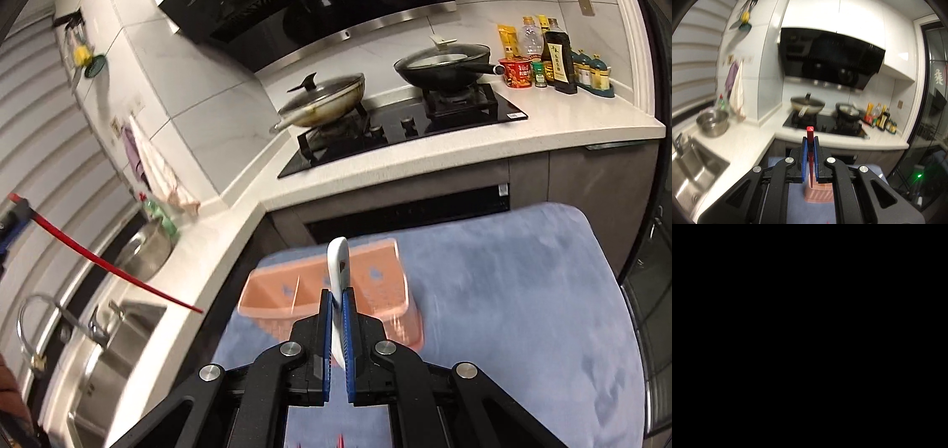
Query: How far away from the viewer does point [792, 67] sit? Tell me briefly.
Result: Roughly 992 millimetres from the viewpoint.
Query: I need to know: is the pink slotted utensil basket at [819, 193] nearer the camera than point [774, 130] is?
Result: Yes.
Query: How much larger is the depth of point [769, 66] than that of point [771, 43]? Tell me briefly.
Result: 98 millimetres farther.
